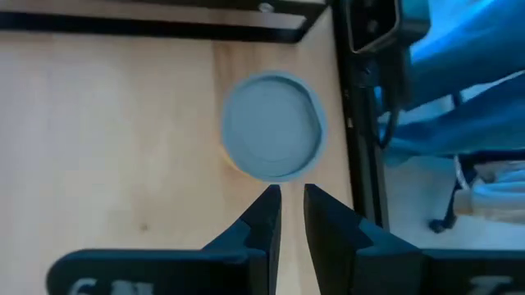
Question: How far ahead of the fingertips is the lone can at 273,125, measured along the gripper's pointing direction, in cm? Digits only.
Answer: 5

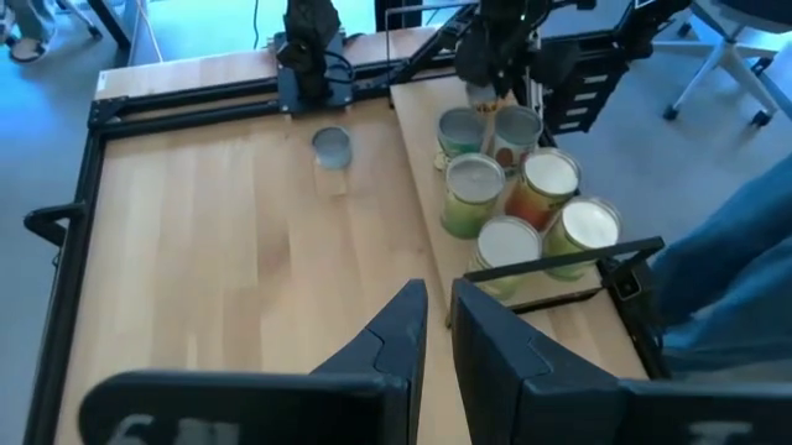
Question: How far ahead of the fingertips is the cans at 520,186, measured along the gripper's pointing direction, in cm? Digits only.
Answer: 38

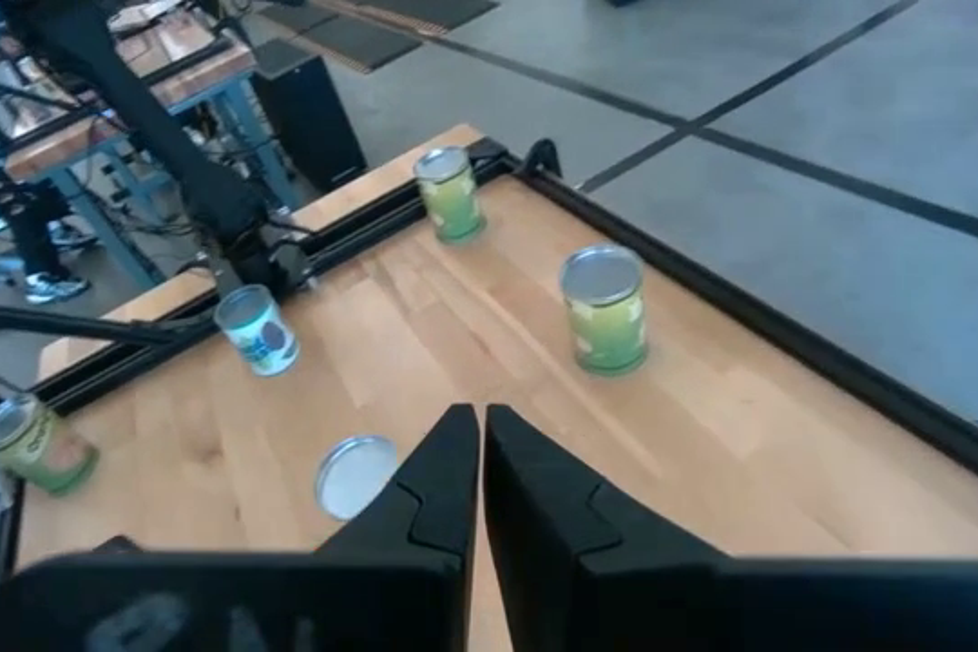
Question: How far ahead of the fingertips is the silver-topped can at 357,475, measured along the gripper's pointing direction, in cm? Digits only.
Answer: 26

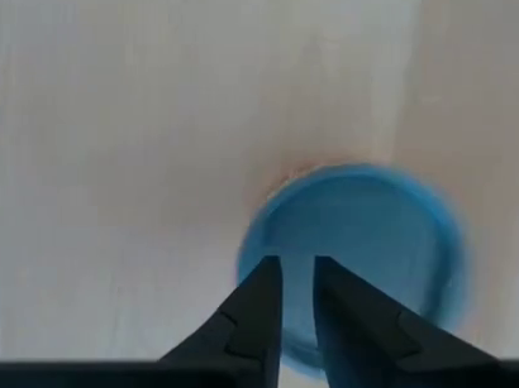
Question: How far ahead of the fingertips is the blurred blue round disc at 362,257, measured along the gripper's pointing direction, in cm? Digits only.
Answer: 3

